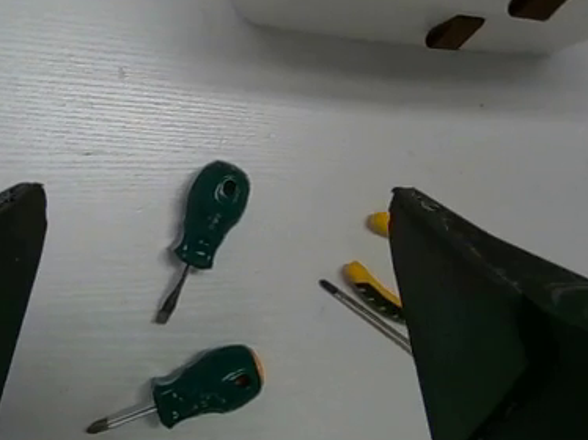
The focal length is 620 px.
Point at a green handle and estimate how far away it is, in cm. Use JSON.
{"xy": [222, 379], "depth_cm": 33.3}
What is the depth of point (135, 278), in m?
0.35
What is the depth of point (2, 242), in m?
0.12
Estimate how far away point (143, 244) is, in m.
0.36
